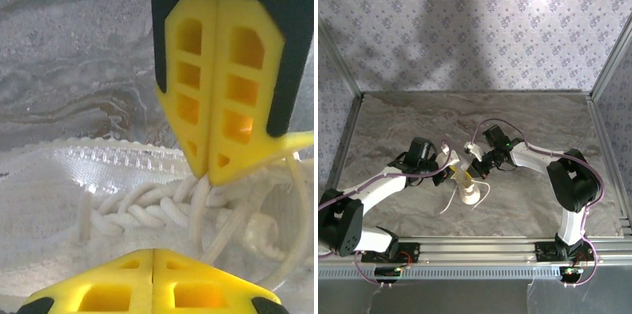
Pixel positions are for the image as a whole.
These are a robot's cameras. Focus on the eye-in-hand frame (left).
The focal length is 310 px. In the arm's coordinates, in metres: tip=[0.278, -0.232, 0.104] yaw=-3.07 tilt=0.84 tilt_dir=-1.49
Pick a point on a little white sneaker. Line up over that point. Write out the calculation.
Little white sneaker: pixel (2, 213)
Spot straight below the gripper: (155, 273)
Offset right in the picture ≈ -0.079 m
Offset up in the picture ≈ 0.029 m
Picture right, in the arm's axes = (cos(yaw), sin(yaw)) = (cos(-3.07), sin(-3.07)) = (-0.997, -0.072)
Picture up, in the arm's axes = (-sin(yaw), cos(yaw)) = (0.072, -0.997)
Move = offset right × picture right + offset up × picture up = -0.079 × (-0.997, -0.072) + 0.029 × (0.072, -0.997) = (0.081, -0.023) m
Goal = tip + move = (0.278, -0.232) + (0.081, -0.023) = (0.359, -0.255) m
Length of the move = √(0.081² + (-0.023)²) = 0.084 m
Lined up before the move (within 0.02 m)? 0.084 ≥ 0.02, so no
